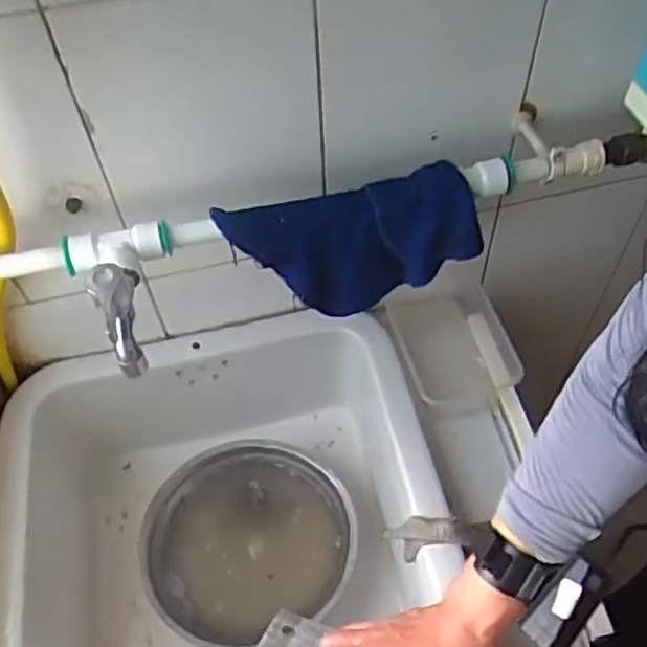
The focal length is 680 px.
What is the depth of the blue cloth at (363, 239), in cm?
67.6
